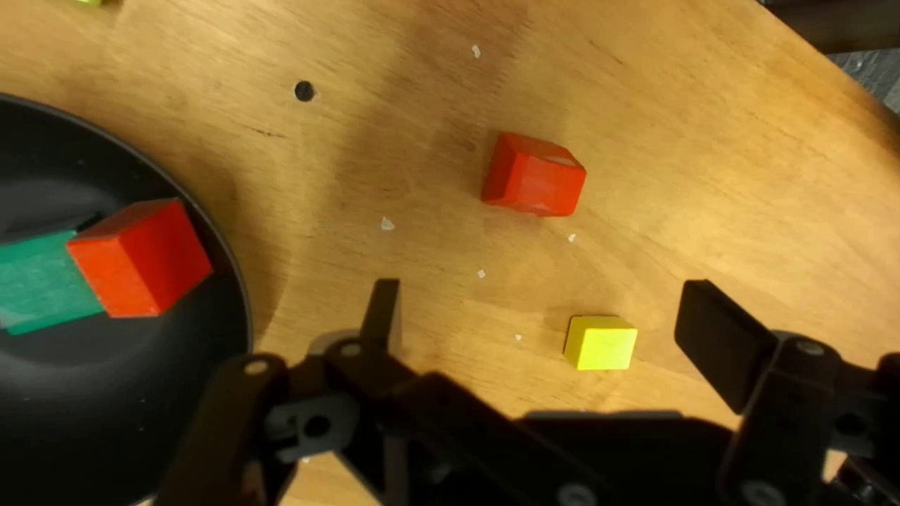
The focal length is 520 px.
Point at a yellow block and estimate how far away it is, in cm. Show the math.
Position in the image: (601, 344)
Edge pixels: (564, 342), (635, 342)
Span in pixels = 635 - 564 = 71 px
Real span ≈ 4.3 cm
Depth = focal length × real span / span in pixels = 520 × 4.3 / 71 = 31.5 cm
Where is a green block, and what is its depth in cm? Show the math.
Position in the image: (44, 284)
Edge pixels: (30, 238), (53, 325)
Span in pixels = √((53 - 30)² + (325 - 238)²) = 90 px
Real span ≈ 3.7 cm
Depth = focal length × real span / span in pixels = 520 × 3.7 / 90 = 21.4 cm
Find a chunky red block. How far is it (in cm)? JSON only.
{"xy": [538, 183], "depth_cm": 25.4}
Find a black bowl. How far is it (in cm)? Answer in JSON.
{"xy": [92, 407], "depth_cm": 24.5}
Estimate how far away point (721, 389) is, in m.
0.138
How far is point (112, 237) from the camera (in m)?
0.197
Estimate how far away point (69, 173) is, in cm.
22.2
